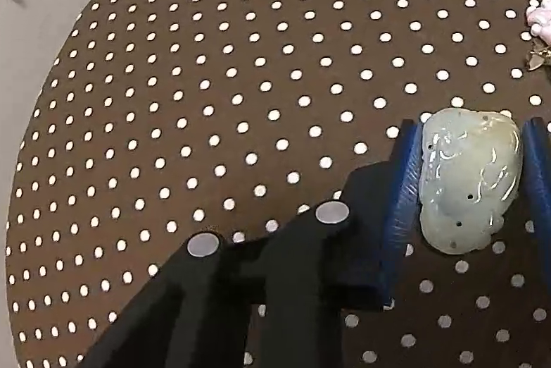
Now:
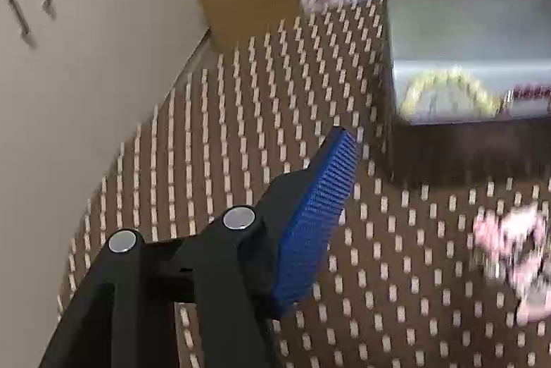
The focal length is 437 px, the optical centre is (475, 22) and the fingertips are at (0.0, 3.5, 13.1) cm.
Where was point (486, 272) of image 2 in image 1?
out of view
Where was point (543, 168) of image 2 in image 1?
out of view
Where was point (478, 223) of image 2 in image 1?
[533, 11]
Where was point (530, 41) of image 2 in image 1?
out of view
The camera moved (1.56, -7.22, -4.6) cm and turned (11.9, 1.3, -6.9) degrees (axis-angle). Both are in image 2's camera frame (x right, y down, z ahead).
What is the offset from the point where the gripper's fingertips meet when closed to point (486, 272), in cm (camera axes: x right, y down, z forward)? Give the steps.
Match in image 1: out of view, so can't triangulate
Estimated depth ~ 19.1 cm
Right of the camera ~ 0.6 cm
Down from the camera ~ 12.4 cm
From the fingertips = (right, down, depth) - fingertips = (0.6, 12.4, 19.1) - (0.0, 3.5, 13.1) = (0.6, 8.9, 6.0) cm
Between the fingers? no
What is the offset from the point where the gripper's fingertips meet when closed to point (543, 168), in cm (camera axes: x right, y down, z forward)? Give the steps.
Match in image 1: out of view, so can't triangulate
Estimated depth ~ 23.4 cm
Right of the camera ~ 3.8 cm
Down from the camera ~ 8.2 cm
From the fingertips = (right, down, depth) - fingertips = (3.8, 8.2, 23.4) - (0.0, 3.5, 13.1) = (3.8, 4.7, 10.3) cm
Between the fingers? no
